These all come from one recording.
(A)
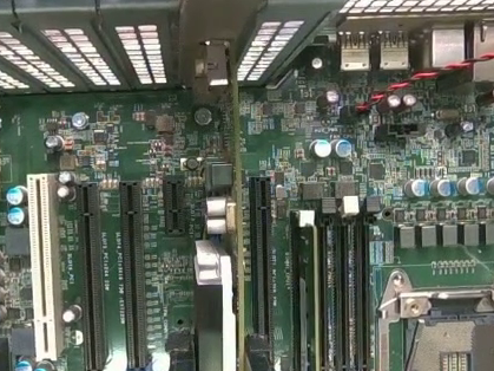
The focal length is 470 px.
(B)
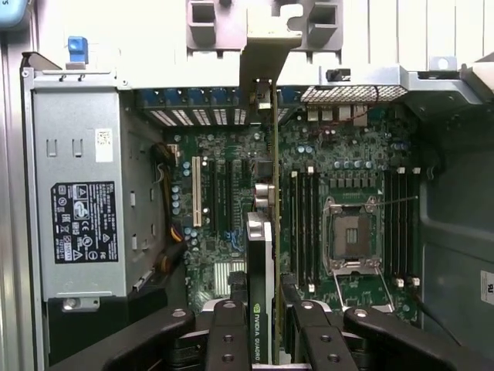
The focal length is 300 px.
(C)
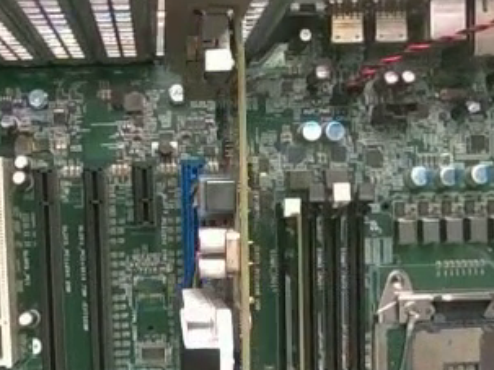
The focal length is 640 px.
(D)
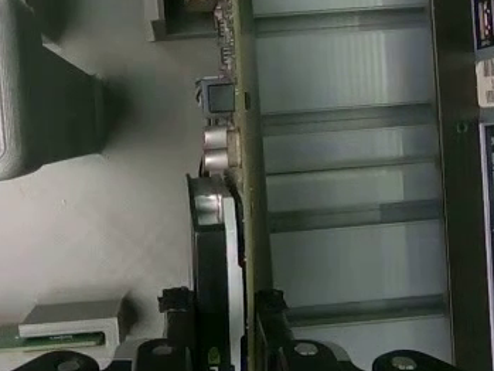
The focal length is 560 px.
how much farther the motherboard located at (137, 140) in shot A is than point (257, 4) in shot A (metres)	0.102
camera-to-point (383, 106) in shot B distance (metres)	0.372
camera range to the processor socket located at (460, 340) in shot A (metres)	0.239
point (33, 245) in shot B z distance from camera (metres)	0.235
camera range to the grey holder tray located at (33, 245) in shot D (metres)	0.217
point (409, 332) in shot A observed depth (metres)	0.236
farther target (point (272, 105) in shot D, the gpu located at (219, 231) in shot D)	point (272, 105) in shot D
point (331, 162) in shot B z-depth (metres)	0.391
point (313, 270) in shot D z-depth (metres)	0.236
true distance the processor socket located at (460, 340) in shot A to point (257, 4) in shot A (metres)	0.200
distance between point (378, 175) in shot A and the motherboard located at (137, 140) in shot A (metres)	0.118
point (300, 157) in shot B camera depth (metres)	0.390
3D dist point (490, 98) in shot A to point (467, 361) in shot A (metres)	0.128
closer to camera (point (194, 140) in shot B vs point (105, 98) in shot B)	point (105, 98) in shot B
